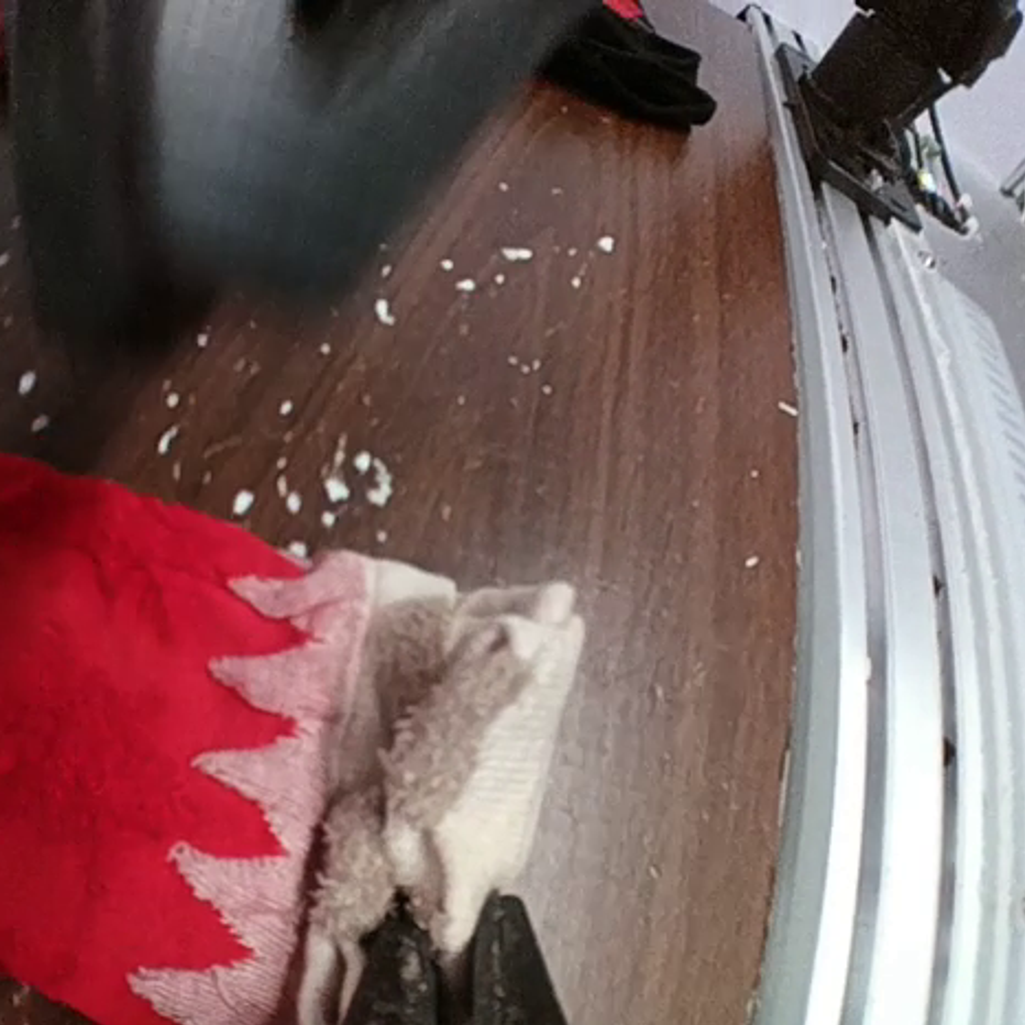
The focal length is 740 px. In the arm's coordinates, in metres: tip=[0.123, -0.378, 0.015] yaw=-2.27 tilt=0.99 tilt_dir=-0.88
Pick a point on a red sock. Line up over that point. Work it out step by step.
Red sock: pixel (23, 731)
Spot straight below the gripper: (453, 926)
Offset right in the image ≈ -0.060 m
Offset up in the image ≈ 0.019 m
Image right, in the arm's axes = (cos(yaw), sin(yaw)) = (cos(-2.27), sin(-2.27)) = (-0.644, -0.765)
Image up, in the arm's axes = (-sin(yaw), cos(yaw)) = (0.765, -0.644)
Move = offset right · image right + offset up · image up = -0.060 · (-0.644, -0.765) + 0.019 · (0.765, -0.644) = (0.053, 0.034) m
Target = tip + move = (0.123, -0.378) + (0.053, 0.034) = (0.176, -0.344) m
Length of the move = √(0.053² + 0.034²) = 0.063 m
Lined up before moving (within 0.02 m)? 0.063 ≥ 0.02, so no
